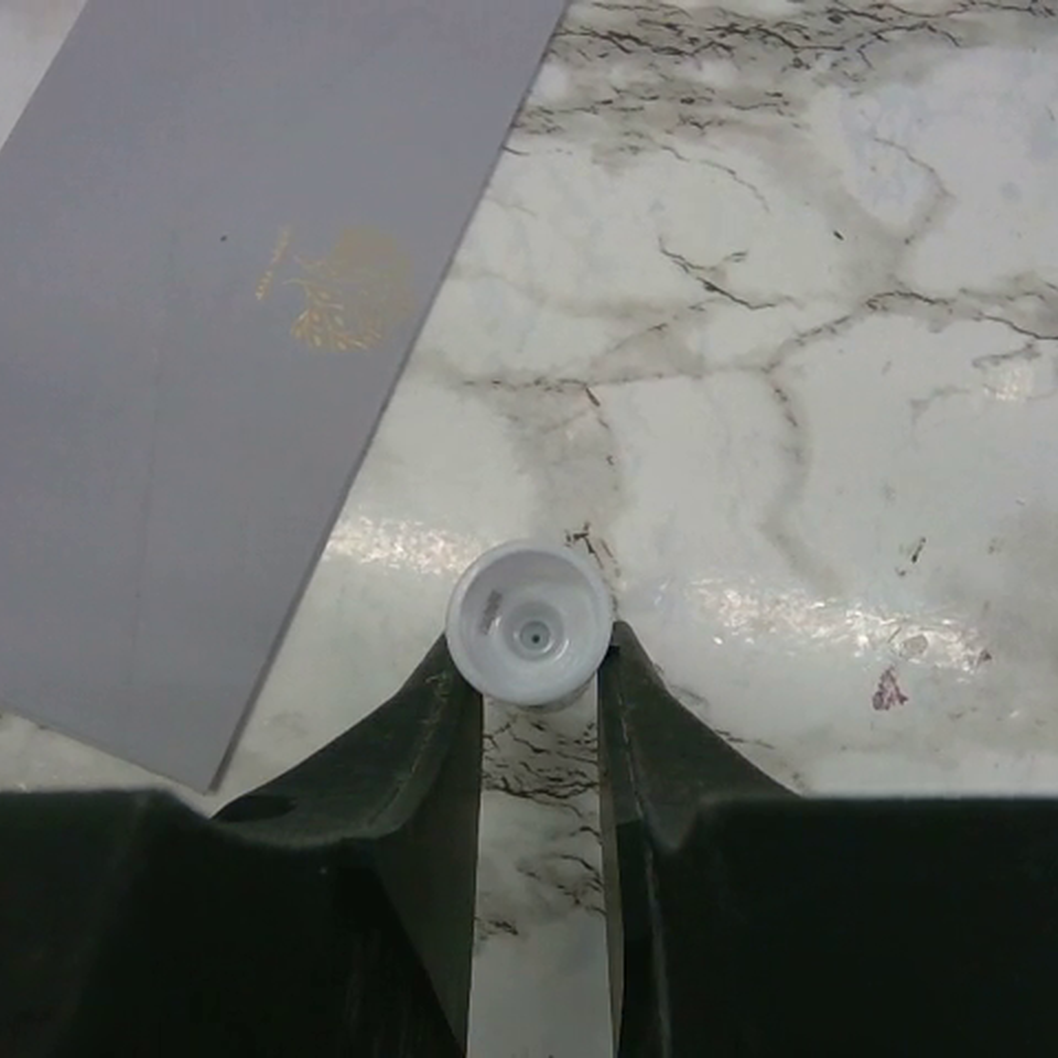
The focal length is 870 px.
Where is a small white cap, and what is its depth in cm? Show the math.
Pixel: (532, 607)
Edge pixels: (448, 608), (610, 640)
Span in the image = √((610 - 448)² + (640 - 608)²) = 165 px
Real span ≈ 2.0 cm
Distance = focal length · real span / span in the image = 870 · 2.0 / 165 = 10.5 cm
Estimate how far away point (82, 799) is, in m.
0.04
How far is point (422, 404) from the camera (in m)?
0.19
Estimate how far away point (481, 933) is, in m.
0.17
